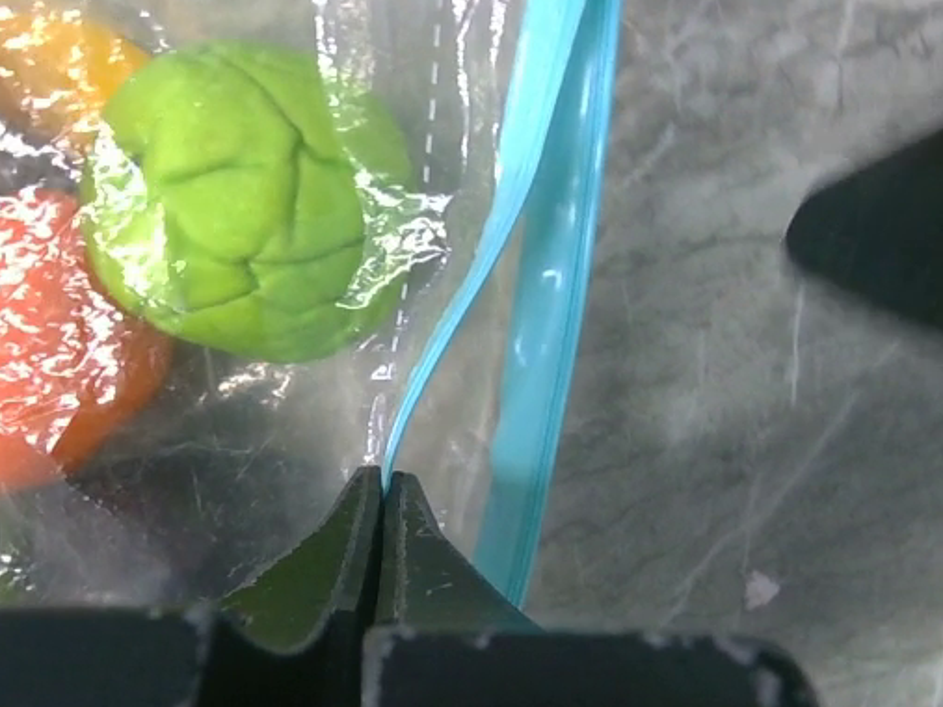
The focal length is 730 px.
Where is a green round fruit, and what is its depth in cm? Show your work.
Location: (233, 229)
Edges: (225, 351), (269, 47)
Span in the image = sqrt((269 - 225)**2 + (351 - 47)**2) = 307 px
Real span ~ 6.0 cm
Distance from the camera = focal length * real span / span in the image = 730 * 6.0 / 307 = 14.3 cm
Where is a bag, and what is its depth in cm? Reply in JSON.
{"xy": [175, 211], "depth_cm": 13.4}
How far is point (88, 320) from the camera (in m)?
0.148
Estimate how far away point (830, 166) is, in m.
0.174
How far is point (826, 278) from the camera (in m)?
0.096
